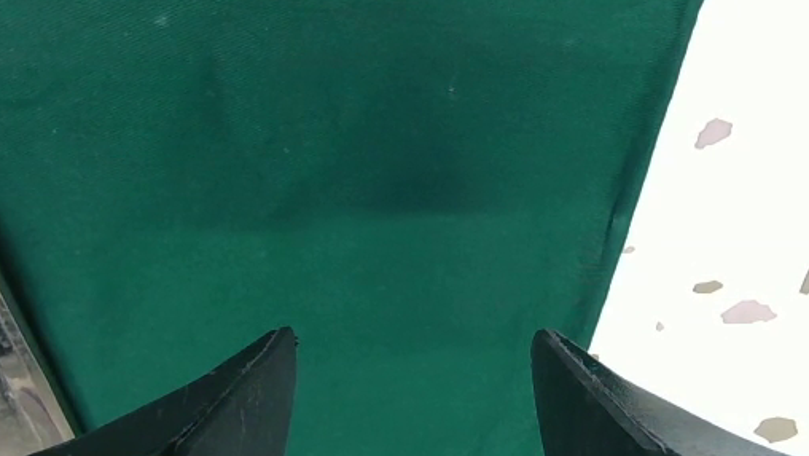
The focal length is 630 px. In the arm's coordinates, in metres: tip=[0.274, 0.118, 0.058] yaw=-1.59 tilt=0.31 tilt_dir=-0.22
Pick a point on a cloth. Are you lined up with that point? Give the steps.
Cloth: at (375, 69)
Where the gripper would land: (404, 244)
Gap right in the image ≈ -0.006 m
Gap up in the image ≈ 0.053 m
Image right, in the arm's axes = (cos(yaw), sin(yaw)) = (cos(-1.59), sin(-1.59)) = (-0.019, -1.000)
Image up, in the arm's axes = (-sin(yaw), cos(yaw)) = (1.000, -0.019)
Move = gap right · image right + gap up · image up = -0.006 · (-0.019, -1.000) + 0.053 · (1.000, -0.019) = (0.053, 0.005) m
Goal = tip + move = (0.274, 0.118) + (0.053, 0.005) = (0.327, 0.123) m
Distance to move = √(0.053² + 0.005²) = 0.053 m
Lined up (within 0.02 m)? 0.053 ≥ 0.02, so no
